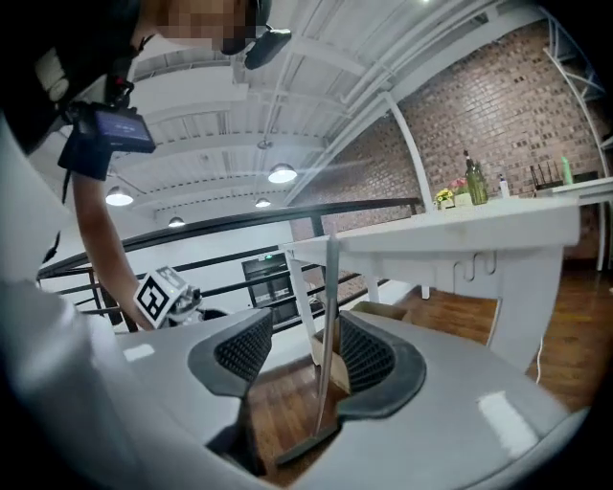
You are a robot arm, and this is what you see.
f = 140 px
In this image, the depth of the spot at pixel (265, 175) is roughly 4.0 m.
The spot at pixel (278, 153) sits 3.1 m from the camera.
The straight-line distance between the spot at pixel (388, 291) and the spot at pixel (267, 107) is 3.0 m.
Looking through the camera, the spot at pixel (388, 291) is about 1.2 m away.
